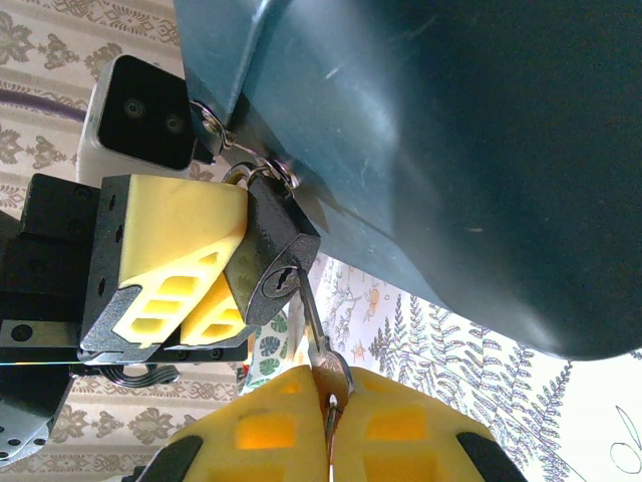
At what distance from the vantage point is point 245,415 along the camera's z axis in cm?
7.0

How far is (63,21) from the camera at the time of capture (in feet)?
1.776

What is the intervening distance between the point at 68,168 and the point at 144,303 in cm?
57.6

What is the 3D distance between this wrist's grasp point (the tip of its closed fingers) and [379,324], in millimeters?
183

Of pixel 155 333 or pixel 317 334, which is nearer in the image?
pixel 317 334

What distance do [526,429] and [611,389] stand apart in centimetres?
3.8

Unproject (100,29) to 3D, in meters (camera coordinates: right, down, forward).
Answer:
(-0.319, -0.302, 0.554)

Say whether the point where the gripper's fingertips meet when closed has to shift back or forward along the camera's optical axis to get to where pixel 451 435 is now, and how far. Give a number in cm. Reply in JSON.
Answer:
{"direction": "back", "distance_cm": 3.2}

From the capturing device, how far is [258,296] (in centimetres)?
10.2

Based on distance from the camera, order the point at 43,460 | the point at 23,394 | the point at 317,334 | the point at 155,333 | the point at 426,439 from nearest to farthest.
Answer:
1. the point at 426,439
2. the point at 317,334
3. the point at 155,333
4. the point at 23,394
5. the point at 43,460

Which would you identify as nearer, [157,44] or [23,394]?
[23,394]

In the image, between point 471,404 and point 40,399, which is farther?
point 40,399

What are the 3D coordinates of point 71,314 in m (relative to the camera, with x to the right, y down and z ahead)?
(-0.095, 0.028, 0.146)

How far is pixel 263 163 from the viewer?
0.107m

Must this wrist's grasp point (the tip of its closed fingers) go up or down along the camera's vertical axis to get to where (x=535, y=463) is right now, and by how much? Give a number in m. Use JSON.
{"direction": "down", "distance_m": 0.045}

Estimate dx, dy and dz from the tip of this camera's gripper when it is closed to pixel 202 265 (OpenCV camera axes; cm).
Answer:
(-3.5, -2.9, 1.6)

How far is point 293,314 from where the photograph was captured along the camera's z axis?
48.0 cm

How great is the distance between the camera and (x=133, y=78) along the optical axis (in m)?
0.166

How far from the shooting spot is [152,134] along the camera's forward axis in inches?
6.87

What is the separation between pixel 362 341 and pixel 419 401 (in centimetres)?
22.2

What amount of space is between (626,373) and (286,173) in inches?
4.57

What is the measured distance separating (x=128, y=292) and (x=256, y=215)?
4.1 cm

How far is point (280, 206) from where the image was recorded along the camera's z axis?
99 mm

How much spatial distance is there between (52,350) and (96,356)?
26mm

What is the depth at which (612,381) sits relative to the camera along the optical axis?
0.391ft

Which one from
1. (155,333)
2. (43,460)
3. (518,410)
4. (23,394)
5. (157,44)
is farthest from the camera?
(43,460)

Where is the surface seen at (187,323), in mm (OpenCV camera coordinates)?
(-48, 29, 138)
